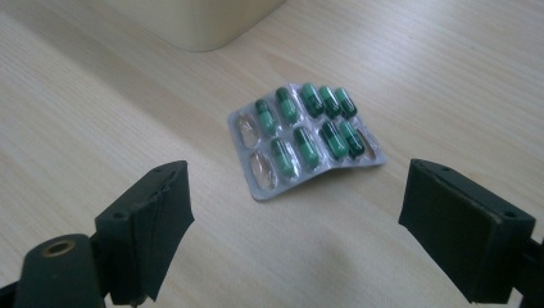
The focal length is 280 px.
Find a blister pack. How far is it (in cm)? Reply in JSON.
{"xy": [300, 134], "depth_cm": 13.9}
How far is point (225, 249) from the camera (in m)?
0.13
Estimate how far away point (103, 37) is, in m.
0.18
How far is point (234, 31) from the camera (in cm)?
18.7
